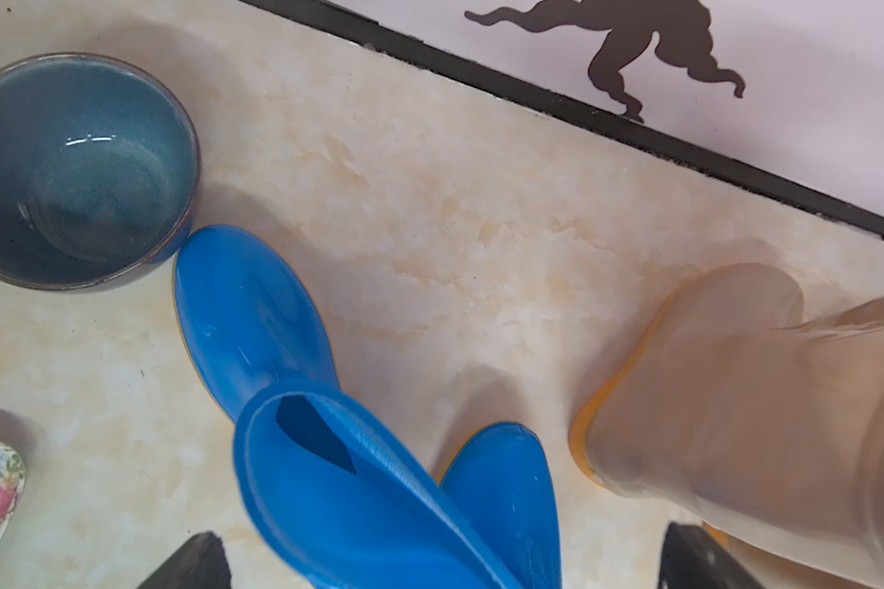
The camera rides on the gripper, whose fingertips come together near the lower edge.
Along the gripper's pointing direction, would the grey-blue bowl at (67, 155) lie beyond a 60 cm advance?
No.
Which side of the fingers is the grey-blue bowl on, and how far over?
Left by 24.8 cm.
